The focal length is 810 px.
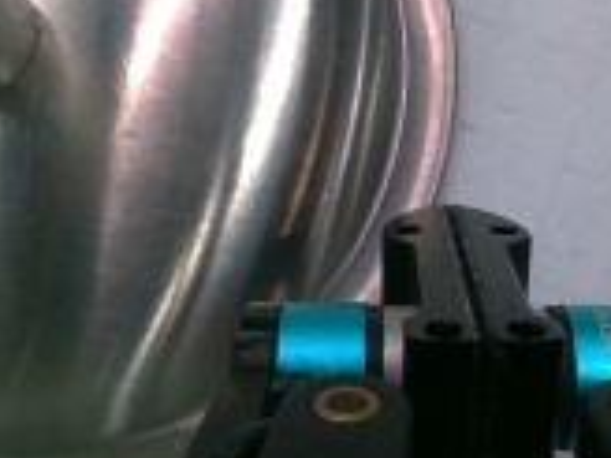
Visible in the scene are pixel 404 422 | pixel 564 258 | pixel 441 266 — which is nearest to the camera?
pixel 404 422

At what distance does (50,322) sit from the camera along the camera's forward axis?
13.5 cm

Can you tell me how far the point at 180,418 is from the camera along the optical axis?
0.431 feet

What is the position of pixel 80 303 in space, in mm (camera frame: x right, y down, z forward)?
(-36, 12, 135)

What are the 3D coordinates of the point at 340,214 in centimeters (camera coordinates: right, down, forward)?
(0.6, -0.2, 13.3)

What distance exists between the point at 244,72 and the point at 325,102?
0.015 m

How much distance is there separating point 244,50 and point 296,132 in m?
0.017

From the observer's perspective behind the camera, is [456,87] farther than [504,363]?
Yes

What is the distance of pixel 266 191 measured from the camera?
13.4cm

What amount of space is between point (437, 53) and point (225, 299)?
2.17 inches

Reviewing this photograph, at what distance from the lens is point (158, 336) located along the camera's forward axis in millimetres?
133

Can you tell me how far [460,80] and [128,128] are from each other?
0.187 ft

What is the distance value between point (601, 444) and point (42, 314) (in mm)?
98

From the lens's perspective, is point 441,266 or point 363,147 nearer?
point 441,266

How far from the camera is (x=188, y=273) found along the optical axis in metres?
0.134

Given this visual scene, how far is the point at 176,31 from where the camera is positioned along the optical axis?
0.141m

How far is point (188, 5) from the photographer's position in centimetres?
14.2

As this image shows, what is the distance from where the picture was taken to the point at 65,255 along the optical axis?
5.37 inches

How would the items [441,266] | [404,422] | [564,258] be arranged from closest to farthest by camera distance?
[404,422], [441,266], [564,258]

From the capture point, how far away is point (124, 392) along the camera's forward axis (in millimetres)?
133

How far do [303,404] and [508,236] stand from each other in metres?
0.038

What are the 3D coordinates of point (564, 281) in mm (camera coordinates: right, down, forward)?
(42, 8, 128)
